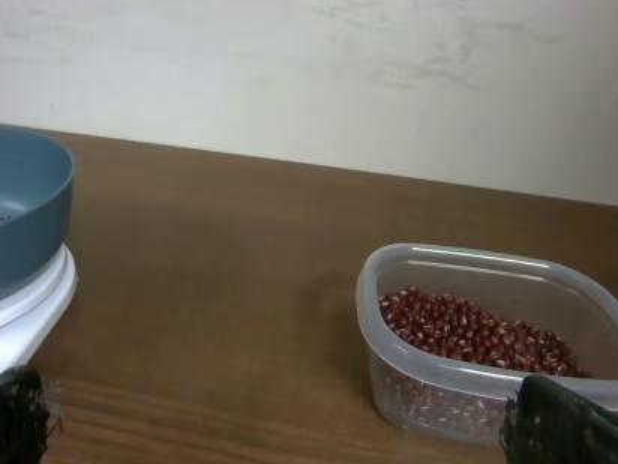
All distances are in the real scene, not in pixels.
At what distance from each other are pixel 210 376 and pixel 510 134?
0.462 m

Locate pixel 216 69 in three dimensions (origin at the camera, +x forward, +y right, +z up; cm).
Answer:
(57.0, -11.0, 19.4)

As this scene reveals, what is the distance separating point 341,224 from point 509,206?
0.735ft

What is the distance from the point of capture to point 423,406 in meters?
0.273

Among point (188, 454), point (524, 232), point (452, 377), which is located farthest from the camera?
point (524, 232)

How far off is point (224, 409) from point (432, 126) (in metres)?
0.428

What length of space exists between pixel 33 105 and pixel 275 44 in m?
0.326

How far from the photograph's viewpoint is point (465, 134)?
0.594 metres

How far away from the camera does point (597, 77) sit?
55.3cm

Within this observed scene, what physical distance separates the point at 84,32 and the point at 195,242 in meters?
0.315

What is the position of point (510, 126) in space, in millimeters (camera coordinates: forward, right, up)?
(587, 240, 125)

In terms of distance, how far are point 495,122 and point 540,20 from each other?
0.384 ft

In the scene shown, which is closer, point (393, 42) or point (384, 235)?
point (384, 235)

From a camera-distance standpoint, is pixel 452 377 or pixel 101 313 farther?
pixel 101 313

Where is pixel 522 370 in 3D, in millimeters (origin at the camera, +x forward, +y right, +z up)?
(303, 129, -83)

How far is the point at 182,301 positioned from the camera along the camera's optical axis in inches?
14.66

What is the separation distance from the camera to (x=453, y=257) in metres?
0.339

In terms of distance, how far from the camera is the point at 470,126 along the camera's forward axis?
58.9 cm

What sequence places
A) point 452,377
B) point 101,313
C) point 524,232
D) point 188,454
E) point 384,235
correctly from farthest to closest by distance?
point 524,232
point 384,235
point 101,313
point 188,454
point 452,377

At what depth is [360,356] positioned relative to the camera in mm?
348

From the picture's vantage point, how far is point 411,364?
249mm

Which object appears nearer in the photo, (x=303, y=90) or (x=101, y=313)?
(x=101, y=313)

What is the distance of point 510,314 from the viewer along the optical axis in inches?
13.73
